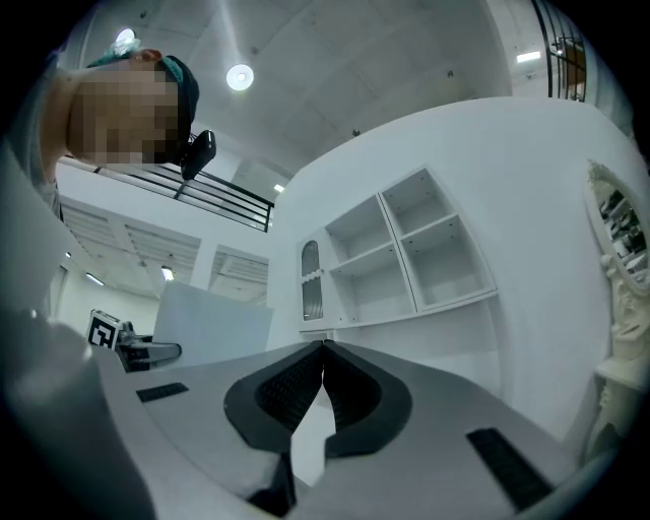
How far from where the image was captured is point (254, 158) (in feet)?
10.227

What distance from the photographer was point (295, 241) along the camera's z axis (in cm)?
179.2

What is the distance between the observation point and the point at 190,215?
1.569 metres

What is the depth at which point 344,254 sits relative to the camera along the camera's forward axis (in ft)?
3.501

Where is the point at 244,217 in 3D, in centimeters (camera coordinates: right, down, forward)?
(-136.8, -72.9, 237.8)

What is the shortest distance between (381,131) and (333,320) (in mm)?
1771

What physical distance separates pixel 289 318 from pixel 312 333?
745mm

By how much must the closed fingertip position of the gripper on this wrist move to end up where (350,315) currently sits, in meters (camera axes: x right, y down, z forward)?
(0.160, 0.269, 0.762)

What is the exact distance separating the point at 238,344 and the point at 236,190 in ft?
9.550

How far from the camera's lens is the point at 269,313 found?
34.8cm

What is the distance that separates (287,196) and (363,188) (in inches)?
62.72

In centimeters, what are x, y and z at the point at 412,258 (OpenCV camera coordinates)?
(45.7, -1.2, 73.5)

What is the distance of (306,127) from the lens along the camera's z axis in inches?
134.58

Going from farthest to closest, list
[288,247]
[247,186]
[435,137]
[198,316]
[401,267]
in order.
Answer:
[247,186] > [288,247] > [435,137] > [401,267] > [198,316]

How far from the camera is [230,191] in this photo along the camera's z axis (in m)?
2.329

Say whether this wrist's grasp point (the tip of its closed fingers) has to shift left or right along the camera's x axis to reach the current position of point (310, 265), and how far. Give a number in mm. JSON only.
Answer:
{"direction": "left", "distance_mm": 88}

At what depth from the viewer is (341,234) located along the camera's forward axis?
1.075m

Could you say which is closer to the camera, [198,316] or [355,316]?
[198,316]

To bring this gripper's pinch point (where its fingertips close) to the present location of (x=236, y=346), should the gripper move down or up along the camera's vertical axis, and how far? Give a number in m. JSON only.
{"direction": "down", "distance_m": 0.134}

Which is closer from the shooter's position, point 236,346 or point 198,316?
point 198,316

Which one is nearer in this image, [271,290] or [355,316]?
[355,316]

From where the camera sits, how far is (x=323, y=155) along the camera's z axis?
76.36 inches

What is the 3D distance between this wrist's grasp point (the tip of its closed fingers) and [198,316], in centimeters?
28.9

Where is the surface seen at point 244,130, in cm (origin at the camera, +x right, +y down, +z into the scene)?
(-193.3, -312.7, 276.2)

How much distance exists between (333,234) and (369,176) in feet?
2.117

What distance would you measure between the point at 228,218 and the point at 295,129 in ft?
11.119

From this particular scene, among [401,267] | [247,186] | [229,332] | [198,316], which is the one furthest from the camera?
[247,186]
